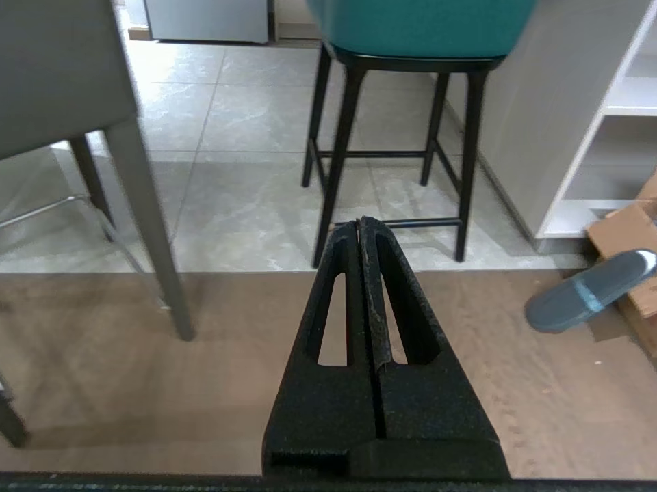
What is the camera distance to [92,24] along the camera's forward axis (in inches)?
21.23

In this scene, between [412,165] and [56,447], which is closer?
[56,447]

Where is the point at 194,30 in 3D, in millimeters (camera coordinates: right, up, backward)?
(-719, 1161, -2378)

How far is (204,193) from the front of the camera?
1419mm

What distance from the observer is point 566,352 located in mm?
1043

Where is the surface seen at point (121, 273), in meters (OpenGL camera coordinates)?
(-0.534, -0.072, -1.137)

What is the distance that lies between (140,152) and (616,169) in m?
1.43

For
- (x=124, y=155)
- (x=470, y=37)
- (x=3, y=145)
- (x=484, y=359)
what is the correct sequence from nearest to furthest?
(x=3, y=145) → (x=124, y=155) → (x=470, y=37) → (x=484, y=359)

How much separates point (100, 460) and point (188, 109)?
1396 mm

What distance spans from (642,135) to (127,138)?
154.0 centimetres

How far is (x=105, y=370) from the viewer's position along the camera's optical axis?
93.8 cm

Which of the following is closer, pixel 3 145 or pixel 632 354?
pixel 3 145

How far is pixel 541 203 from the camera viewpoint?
45.57 inches

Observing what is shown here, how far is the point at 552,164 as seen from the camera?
1.11 m

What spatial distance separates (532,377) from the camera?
38.83 inches

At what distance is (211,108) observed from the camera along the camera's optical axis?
5.988 ft

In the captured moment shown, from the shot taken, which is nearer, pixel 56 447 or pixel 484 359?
pixel 56 447

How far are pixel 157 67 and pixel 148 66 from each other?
0.05 m

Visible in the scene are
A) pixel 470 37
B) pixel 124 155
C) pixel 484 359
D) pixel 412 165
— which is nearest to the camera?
pixel 124 155

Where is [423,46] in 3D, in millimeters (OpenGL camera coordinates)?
(175, 368, -820)

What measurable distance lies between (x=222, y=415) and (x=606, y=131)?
1415mm

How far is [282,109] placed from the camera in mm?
1855

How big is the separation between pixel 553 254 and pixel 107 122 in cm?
119.7
